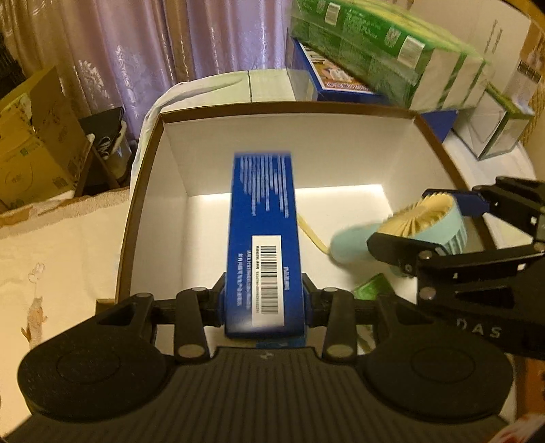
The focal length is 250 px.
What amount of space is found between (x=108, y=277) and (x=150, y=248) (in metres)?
0.48

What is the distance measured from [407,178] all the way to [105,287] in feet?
2.10

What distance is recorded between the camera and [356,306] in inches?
3.53

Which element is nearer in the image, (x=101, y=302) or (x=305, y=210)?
(x=305, y=210)

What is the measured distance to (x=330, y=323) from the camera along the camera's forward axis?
75mm

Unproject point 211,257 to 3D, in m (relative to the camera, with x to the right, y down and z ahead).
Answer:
(-0.060, 0.042, 0.259)

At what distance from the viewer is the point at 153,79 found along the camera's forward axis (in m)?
1.15

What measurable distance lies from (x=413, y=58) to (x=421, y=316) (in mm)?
255

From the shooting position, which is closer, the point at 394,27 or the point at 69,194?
the point at 394,27

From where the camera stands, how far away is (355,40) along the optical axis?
253 millimetres

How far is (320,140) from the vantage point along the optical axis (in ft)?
0.80

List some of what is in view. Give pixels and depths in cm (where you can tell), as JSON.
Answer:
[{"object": "open brown-rimmed carton", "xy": [289, 106], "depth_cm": 21.2}, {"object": "fan", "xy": [419, 221]}, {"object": "cream cloth", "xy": [61, 245], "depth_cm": 55.6}, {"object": "long blue box", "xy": [263, 239], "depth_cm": 12.9}, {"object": "small green packet", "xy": [373, 290]}]

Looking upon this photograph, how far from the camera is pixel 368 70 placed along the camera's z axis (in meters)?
0.26

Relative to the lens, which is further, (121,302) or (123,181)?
(123,181)

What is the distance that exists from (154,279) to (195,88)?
0.41 metres

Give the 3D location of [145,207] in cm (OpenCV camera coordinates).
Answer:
(-8.6, -0.6, 16.3)

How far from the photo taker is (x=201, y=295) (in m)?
0.10

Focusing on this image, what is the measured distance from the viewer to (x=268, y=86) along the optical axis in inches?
17.43
